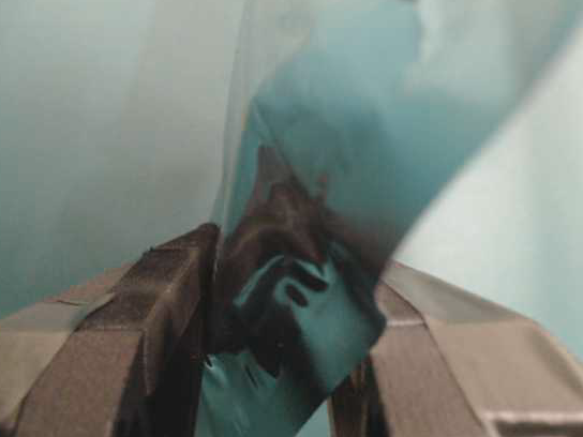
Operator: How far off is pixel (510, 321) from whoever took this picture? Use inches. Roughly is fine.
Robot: I'd estimate 3 inches.
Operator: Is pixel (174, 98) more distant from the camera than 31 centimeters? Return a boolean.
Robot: False
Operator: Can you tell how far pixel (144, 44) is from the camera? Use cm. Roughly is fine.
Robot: The depth is 22 centimeters.
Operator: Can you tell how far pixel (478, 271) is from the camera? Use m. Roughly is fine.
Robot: The camera is 0.20 meters from pixel (478, 271).
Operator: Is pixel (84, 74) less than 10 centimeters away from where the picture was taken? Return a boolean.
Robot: False
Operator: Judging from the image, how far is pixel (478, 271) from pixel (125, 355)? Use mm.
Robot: Best guess: 142 millimeters.
